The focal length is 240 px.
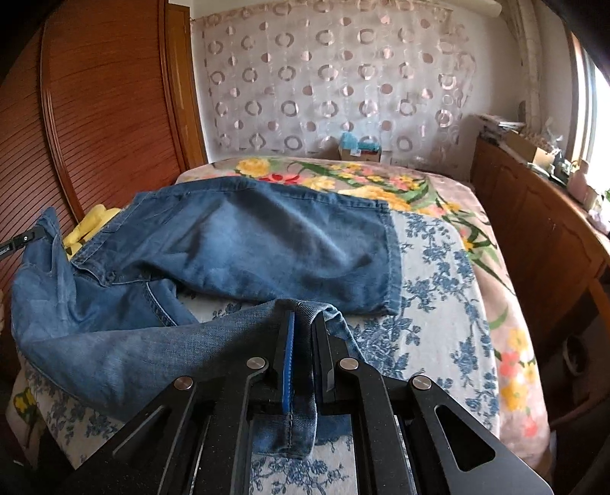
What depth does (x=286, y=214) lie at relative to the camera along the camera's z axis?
32.0 cm

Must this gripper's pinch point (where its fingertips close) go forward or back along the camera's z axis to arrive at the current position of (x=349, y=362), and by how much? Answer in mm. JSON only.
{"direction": "back", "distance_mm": 53}

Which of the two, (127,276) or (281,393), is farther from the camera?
(127,276)

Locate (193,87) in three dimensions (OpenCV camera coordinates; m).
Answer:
(-1.028, -1.602, 1.554)

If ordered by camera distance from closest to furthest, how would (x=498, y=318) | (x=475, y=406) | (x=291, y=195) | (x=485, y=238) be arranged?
(x=475, y=406) → (x=291, y=195) → (x=498, y=318) → (x=485, y=238)

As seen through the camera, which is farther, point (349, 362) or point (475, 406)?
point (475, 406)

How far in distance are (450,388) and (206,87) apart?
7.962 feet

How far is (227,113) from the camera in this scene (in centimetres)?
174.0

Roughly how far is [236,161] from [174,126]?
1.386ft

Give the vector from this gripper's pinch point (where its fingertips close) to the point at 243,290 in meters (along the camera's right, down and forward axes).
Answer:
(-0.059, -0.007, 0.090)

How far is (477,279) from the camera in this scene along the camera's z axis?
0.552 metres

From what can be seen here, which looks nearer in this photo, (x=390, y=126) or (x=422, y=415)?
(x=422, y=415)

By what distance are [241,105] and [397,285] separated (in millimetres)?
2087

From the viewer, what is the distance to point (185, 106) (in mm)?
1587

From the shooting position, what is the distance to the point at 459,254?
27.1 centimetres

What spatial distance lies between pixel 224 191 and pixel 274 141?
173.4cm

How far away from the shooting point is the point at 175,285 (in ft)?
0.729

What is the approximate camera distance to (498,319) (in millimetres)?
442

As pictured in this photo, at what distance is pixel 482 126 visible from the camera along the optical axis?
4.172 feet

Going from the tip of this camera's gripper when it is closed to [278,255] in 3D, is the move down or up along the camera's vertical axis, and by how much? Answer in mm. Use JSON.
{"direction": "up", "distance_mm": 41}

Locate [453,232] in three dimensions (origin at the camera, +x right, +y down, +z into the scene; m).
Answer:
(0.228, -0.043, 0.307)

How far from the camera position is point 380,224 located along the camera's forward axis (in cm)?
31.9

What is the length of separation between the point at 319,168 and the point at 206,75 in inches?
62.08

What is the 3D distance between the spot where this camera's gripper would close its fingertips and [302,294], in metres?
0.100

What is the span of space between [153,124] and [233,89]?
1102 mm

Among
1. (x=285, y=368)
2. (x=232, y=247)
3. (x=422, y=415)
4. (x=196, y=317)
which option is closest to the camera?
(x=422, y=415)

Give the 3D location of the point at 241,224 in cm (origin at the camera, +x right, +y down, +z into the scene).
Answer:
(-8.6, -5.0, 31.7)
